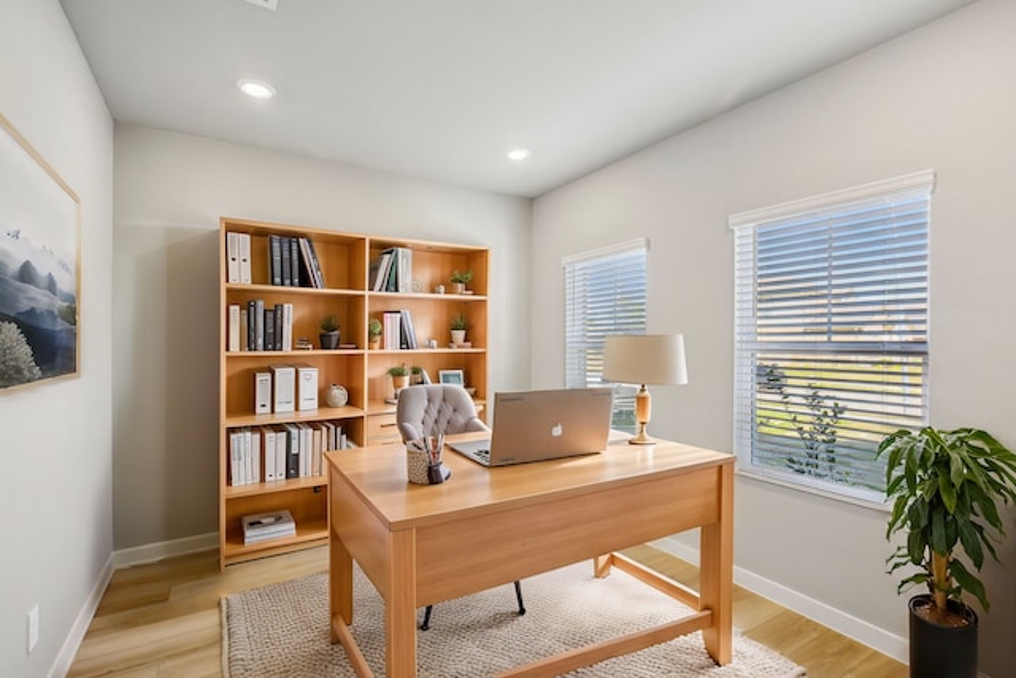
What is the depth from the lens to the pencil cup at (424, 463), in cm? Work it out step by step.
Opposite edges: (406, 469), (450, 469)
Real size across the view: about 14.2 cm
Size in the image = 450 - 406 = 44 px
Focal length: about 500 px
Distance from the camera = focal length * real size / size in the image = 500 * 14.2 / 44 = 161.4 cm
